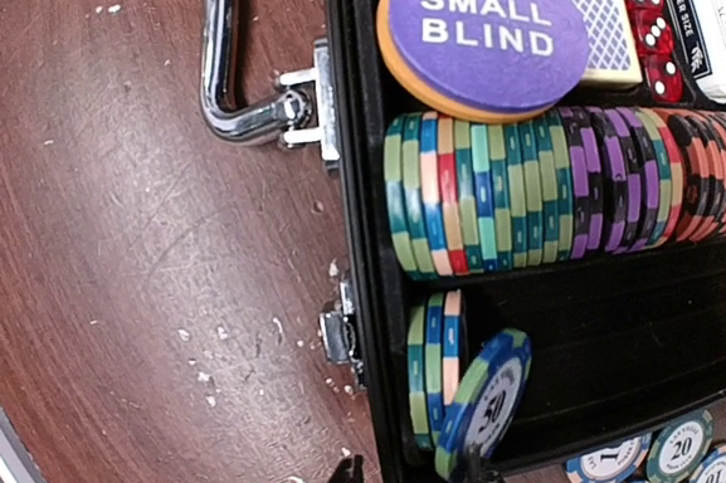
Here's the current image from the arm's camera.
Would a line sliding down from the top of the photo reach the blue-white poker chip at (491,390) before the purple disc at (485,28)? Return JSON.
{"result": "no"}

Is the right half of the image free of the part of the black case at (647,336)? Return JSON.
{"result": "no"}

